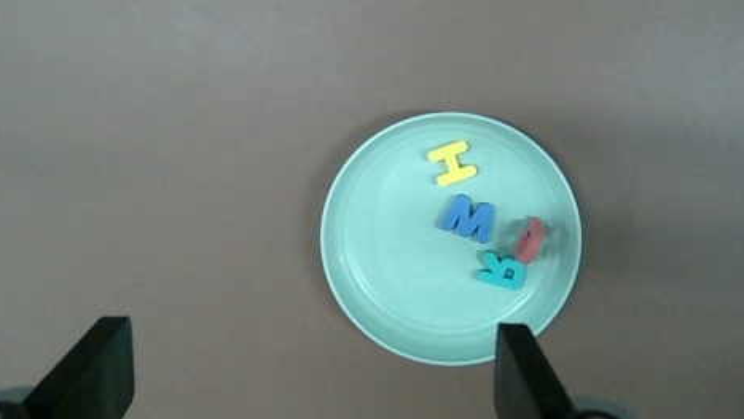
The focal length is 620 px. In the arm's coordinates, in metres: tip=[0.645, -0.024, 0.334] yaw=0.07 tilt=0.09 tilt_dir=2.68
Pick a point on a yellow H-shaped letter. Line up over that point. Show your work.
Yellow H-shaped letter: pixel (446, 153)
Where the gripper would land: (374, 179)
Gap right in the picture ~ 0.058 m
Gap up in the picture ~ 0.020 m
Picture right, in the arm's axes = (cos(yaw), sin(yaw)) = (cos(0.07), sin(0.07)) = (0.998, 0.070)
Picture up, in the arm's axes = (-sin(yaw), cos(yaw)) = (-0.070, 0.998)
Move = gap right * picture right + gap up * picture up = 0.058 * (0.998, 0.070) + 0.020 * (-0.070, 0.998) = (0.056, 0.024) m
New position = tip + move = (0.645, -0.024) + (0.056, 0.024) = (0.701, 0.000) m
Length of the move = sqrt(0.056**2 + 0.024**2) = 0.061 m
Lined up to begin with (within 0.02 m)? 0.061 >= 0.02, so no
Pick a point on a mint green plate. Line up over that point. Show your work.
Mint green plate: pixel (400, 273)
Where the gripper would land: (374, 179)
Gap right in the picture ~ 0.020 m
Gap up in the picture ~ -0.079 m
Picture right, in the arm's axes = (cos(yaw), sin(yaw)) = (cos(0.07), sin(0.07)) = (0.998, 0.070)
Picture up, in the arm's axes = (-sin(yaw), cos(yaw)) = (-0.070, 0.998)
Move = gap right * picture right + gap up * picture up = 0.020 * (0.998, 0.070) + (-0.079) * (-0.070, 0.998) = (0.025, -0.077) m
New position = tip + move = (0.645, -0.024) + (0.025, -0.077) = (0.670, -0.101) m
Length of the move = sqrt(0.025**2 + (-0.077)**2) = 0.081 m
Lined up to begin with (within 0.02 m)? 0.081 >= 0.02, so no
